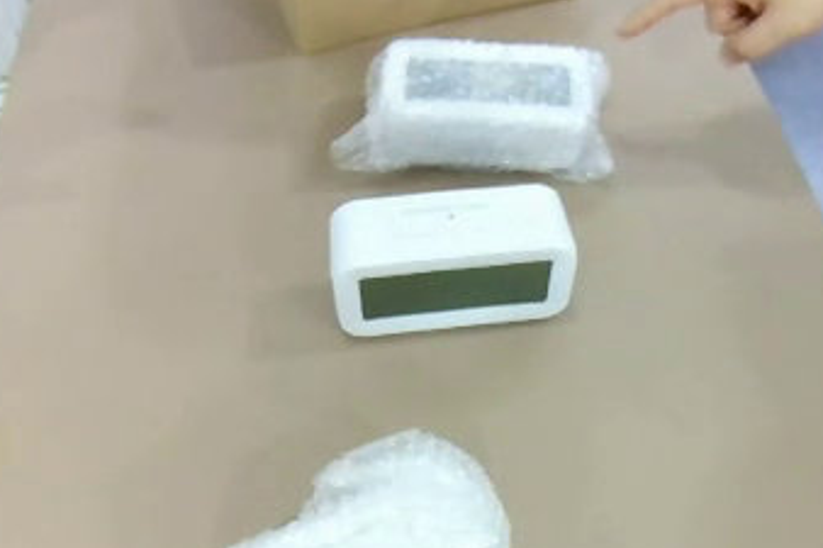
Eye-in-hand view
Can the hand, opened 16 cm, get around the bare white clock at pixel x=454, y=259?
Yes.
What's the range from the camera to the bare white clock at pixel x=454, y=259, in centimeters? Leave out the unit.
47.0
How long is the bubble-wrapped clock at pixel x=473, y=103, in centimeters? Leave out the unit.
15.2
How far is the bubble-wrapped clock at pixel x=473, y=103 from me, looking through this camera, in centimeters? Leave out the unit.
54.3
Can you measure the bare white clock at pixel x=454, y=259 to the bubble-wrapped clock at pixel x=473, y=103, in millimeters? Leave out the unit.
136
